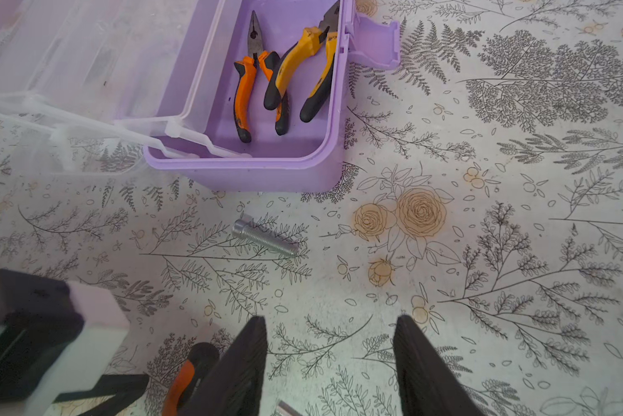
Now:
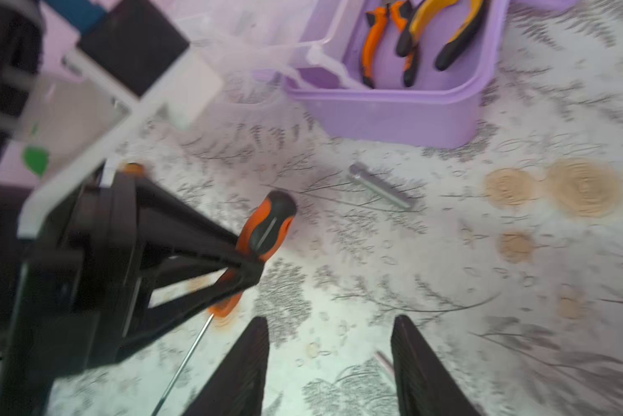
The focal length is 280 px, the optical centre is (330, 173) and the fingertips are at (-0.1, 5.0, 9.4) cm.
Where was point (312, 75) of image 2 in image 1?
[176, 144]
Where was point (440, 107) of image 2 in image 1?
[302, 170]
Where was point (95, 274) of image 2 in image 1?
out of view
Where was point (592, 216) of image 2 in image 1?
[428, 235]
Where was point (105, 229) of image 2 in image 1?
out of view
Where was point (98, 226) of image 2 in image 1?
out of view
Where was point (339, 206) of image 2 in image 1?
[229, 263]
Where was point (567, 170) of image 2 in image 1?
[409, 199]
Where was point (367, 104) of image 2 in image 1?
[239, 170]
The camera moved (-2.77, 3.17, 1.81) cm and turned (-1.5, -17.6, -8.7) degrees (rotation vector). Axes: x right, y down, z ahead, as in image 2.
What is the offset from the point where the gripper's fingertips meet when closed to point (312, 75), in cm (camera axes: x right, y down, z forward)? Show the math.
In image 1: (176, 144)
Lens distortion: small, but non-square pixels can throw off triangulation
Estimated depth ≈ 22.2 cm
Right of the camera ≈ -1.4 cm
Down from the camera ≈ -7.3 cm
Offset = (right, down, depth) − fingertips = (-1.4, -7.3, 22.2) − (-0.1, 5.0, 9.4) = (-1.3, -12.3, 12.8) cm
Would closing now pinch that exact spot? no
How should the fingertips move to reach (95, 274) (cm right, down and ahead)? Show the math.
In image 1: out of view, so can't triangulate
Estimated depth ≈ 10.0 cm
Right of the camera ≈ -8.4 cm
Down from the camera ≈ 3.4 cm
Offset = (right, down, depth) − fingertips = (-8.4, 3.4, 10.0) − (-0.1, 5.0, 9.4) = (-8.3, -1.6, 0.6) cm
Would closing now pinch that exact spot? no
